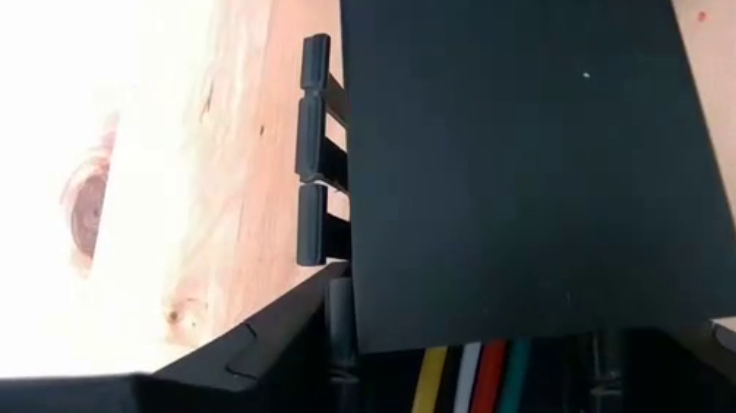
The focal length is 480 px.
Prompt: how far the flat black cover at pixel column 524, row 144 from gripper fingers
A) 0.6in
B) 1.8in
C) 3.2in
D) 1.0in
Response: B) 1.8in

